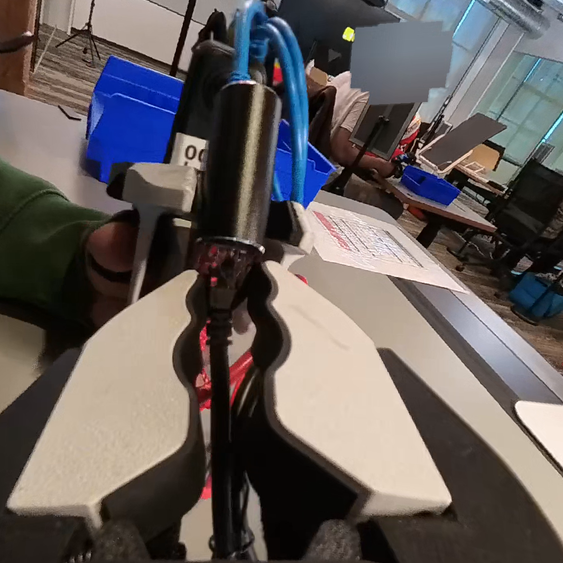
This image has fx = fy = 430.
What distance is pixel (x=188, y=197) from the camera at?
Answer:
13.2 cm
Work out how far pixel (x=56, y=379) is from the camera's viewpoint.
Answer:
8.1 cm
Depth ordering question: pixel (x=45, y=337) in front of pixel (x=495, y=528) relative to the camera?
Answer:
Nope
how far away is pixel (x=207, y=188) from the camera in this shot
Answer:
13.4 cm
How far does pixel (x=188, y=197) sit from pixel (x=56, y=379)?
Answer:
7.1 cm
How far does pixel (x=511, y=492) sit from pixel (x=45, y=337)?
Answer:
26.9 cm
